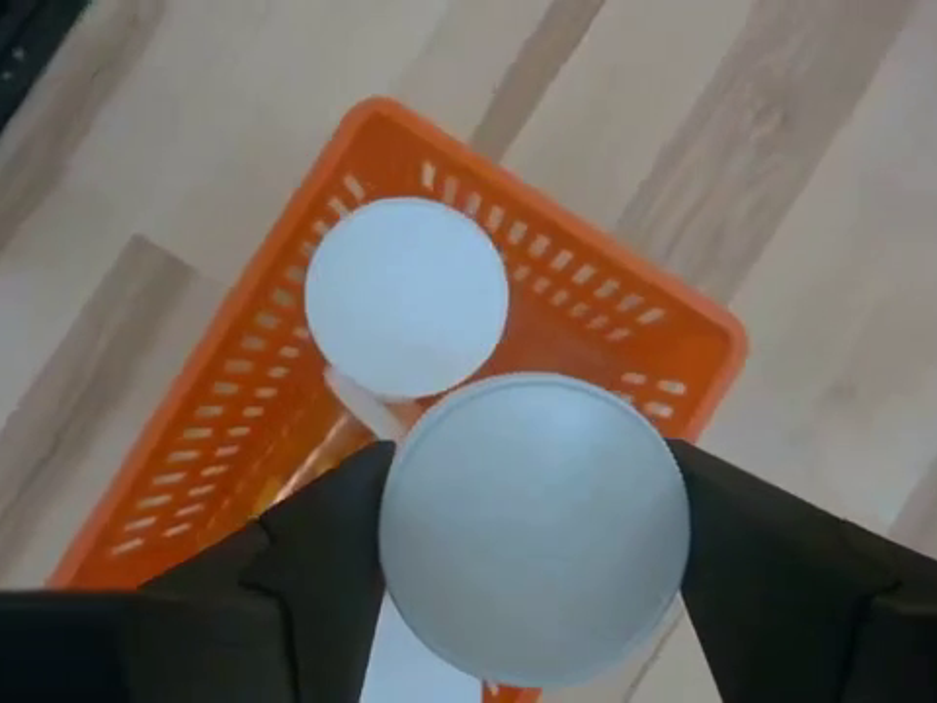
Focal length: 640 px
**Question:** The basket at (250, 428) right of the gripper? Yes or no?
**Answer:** no

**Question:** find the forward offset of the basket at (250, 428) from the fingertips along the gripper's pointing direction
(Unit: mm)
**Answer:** 75mm

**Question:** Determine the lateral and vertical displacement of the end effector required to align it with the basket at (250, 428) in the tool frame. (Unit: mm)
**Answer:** left 75mm and down 32mm

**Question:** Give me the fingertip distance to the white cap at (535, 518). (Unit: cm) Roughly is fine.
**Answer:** 2cm

